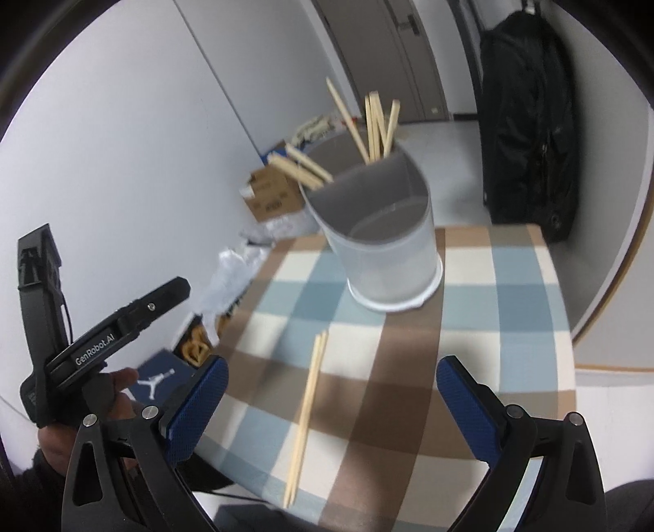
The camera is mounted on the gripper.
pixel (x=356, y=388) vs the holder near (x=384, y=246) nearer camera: the holder near (x=384, y=246)
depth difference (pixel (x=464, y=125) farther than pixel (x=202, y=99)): 30.6 inches
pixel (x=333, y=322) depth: 11.7 inches
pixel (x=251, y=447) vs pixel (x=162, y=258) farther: pixel (x=162, y=258)
